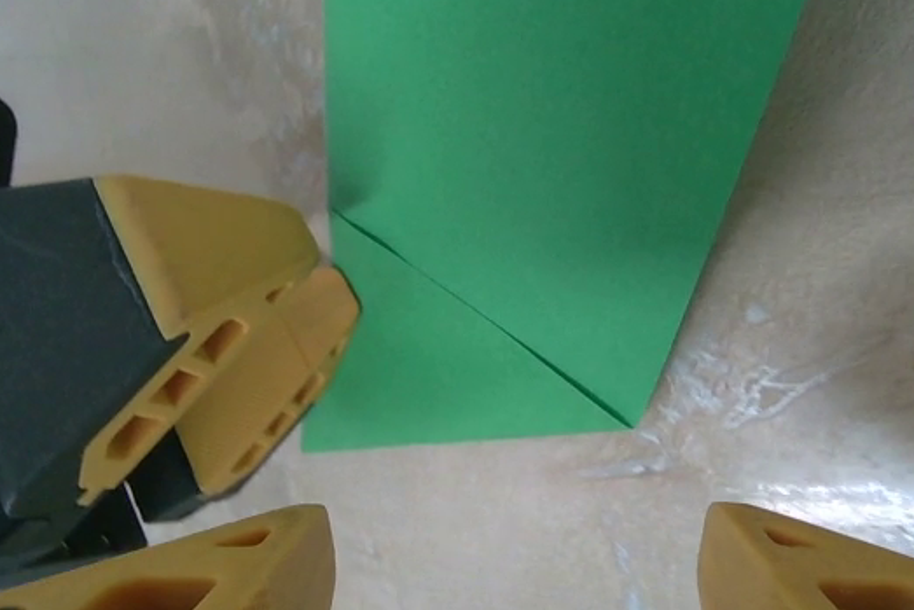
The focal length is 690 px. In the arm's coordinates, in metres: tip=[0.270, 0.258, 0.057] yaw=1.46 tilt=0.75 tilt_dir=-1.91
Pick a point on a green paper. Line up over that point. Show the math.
Green paper: pixel (558, 46)
Where the gripper would land: (685, 419)
Error right in the image ≈ -0.028 m
Error up in the image ≈ 0.064 m
Image right, in the arm's axes = (cos(yaw), sin(yaw)) = (cos(1.46), sin(1.46)) = (0.111, 0.994)
Image up, in the arm's axes = (-sin(yaw), cos(yaw)) = (-0.994, 0.111)
Move = error right × image right + error up × image up = -0.028 × (0.111, 0.994) + 0.064 × (-0.994, 0.111) = (-0.067, -0.021) m
Goal = tip + move = (0.270, 0.258) + (-0.067, -0.021) = (0.203, 0.237) m
Distance to move = √((-0.067)² + (-0.021)²) = 0.070 m
Lined up to begin with (within 0.02 m)? 0.070 ≥ 0.02, so no
